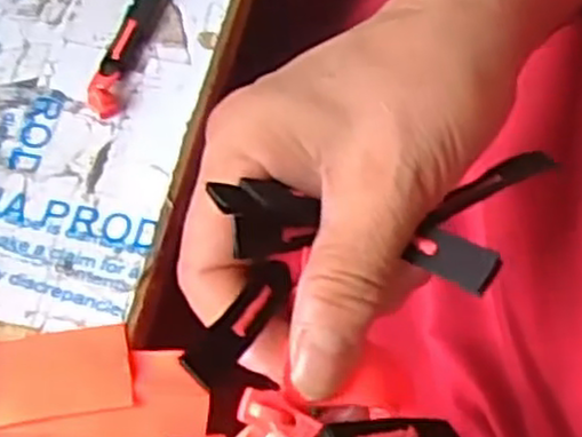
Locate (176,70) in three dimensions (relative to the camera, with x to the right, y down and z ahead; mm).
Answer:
(-50, -65, 368)

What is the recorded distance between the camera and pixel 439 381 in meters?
0.331

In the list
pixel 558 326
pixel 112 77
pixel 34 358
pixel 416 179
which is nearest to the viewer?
pixel 416 179

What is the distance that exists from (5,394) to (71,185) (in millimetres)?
87

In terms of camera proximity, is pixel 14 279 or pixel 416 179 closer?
pixel 416 179

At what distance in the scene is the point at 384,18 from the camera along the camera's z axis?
233mm

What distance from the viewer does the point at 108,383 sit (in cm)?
31.5

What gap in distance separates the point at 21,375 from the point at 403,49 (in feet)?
0.630

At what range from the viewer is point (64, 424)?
308 millimetres

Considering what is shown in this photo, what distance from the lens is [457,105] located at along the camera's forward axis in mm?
222

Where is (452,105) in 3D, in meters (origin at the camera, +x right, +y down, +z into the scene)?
(0.043, -0.030, 0.222)

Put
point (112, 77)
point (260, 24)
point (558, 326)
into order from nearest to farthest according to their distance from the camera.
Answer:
point (558, 326), point (112, 77), point (260, 24)

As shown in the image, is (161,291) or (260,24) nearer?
(161,291)

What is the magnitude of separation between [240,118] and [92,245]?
132 mm

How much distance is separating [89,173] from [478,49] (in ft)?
0.617

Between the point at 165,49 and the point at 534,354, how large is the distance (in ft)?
0.666

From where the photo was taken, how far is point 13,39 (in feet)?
1.245

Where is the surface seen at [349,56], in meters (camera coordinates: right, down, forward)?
(0.016, -0.045, 0.228)

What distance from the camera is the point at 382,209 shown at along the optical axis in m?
0.219

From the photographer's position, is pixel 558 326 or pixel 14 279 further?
pixel 14 279

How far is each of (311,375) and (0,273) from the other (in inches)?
6.65

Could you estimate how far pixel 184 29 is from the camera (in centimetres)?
37.8

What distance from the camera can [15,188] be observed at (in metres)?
0.351
